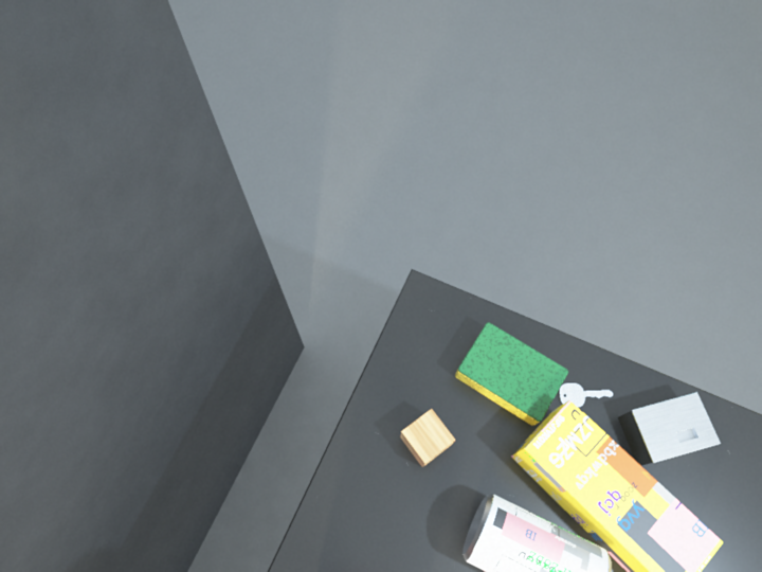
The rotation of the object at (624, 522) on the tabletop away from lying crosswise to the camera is 46 degrees.
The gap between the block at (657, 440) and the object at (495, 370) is 7.1 cm.
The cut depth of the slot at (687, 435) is 0.6 cm.
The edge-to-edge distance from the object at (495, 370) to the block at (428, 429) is 5.2 cm.
